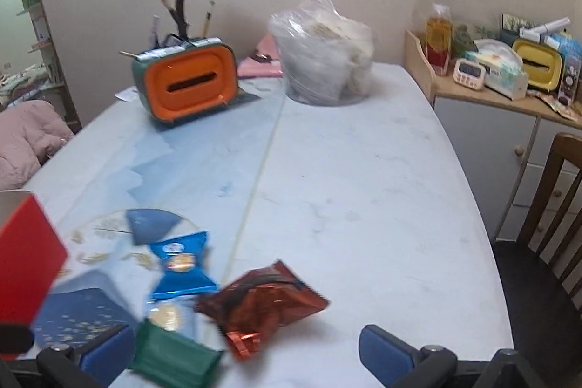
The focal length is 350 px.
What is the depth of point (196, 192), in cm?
48.2
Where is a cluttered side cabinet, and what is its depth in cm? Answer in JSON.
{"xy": [511, 115], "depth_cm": 58.3}
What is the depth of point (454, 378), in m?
0.076
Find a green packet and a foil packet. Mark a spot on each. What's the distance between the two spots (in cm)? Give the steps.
Green packet: pixel (176, 362), depth ~ 27.7 cm
Foil packet: pixel (263, 307), depth ~ 27.5 cm
Offset across the image ~ 8.8 cm
Depth offset = 27.7 - 27.5 = 0.2 cm
Total distance = sqrt(offset across the image**2 + depth offset**2) = sqrt(8.8**2 + 0.2**2) = 8.8 cm
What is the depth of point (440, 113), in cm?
64.1
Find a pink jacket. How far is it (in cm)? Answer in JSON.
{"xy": [4, 147], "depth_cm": 90.6}
